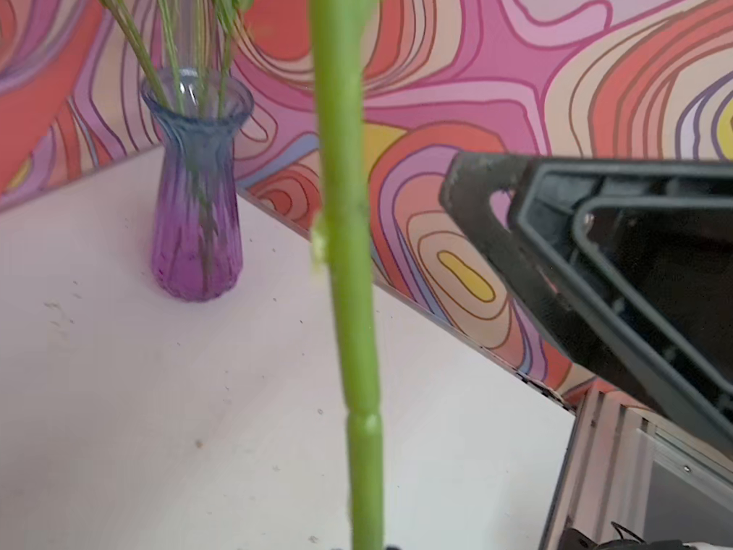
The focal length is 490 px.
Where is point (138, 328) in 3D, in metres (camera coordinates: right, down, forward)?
(-0.250, 0.056, 0.522)

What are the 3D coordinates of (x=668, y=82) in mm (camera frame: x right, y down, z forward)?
(276, -163, 464)

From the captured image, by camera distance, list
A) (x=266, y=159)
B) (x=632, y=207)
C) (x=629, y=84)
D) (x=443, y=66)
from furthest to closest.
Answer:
1. (x=266, y=159)
2. (x=443, y=66)
3. (x=629, y=84)
4. (x=632, y=207)

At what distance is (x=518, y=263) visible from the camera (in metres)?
0.152

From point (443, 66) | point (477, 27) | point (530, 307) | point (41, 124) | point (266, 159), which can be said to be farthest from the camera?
point (266, 159)

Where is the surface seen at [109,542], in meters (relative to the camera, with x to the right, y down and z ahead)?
(-0.207, 0.202, 0.372)

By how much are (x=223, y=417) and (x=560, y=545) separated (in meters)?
0.356

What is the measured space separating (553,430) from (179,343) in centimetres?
44.7

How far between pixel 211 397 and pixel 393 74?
405 mm

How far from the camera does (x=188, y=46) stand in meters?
0.485

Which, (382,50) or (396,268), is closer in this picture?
(382,50)

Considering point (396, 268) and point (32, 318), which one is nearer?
point (32, 318)

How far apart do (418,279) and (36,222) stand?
0.505 meters

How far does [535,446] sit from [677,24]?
1.348 feet

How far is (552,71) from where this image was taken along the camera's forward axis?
1.667 feet

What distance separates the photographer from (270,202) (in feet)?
2.660

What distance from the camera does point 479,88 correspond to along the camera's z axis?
552mm

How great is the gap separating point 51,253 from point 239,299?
0.225 m

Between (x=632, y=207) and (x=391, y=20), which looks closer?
(x=632, y=207)

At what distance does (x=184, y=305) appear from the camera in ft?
1.846

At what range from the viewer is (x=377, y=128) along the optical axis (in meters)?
0.641

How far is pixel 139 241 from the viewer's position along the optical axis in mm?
617

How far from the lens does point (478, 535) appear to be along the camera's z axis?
461 mm
